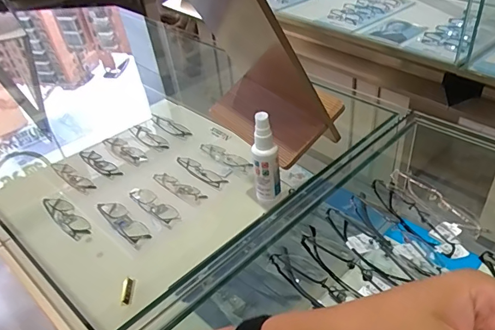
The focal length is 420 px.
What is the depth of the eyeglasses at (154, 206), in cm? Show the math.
Edge pixels: (132, 189), (176, 222)
True size ≈ 10.8 cm
Size in the image = sqrt((176 - 132)^2 + (222 - 189)^2) = 55 px
Distance from the camera = focal length * true size / size in the image = 420 * 10.8 / 55 = 82.5 cm
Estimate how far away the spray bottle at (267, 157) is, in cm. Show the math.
Edge pixels: (260, 111), (270, 202)
True size ≈ 10.4 cm
Size in the image = sqrt((270 - 260)^2 + (202 - 111)^2) = 92 px
Distance from the camera = focal length * true size / size in the image = 420 * 10.4 / 92 = 47.5 cm
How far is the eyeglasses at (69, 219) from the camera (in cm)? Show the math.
Edge pixels: (44, 198), (82, 237)
True size ≈ 10.4 cm
Size in the image = sqrt((82 - 44)^2 + (237 - 198)^2) = 54 px
Distance from the camera = focal length * true size / size in the image = 420 * 10.4 / 54 = 80.9 cm
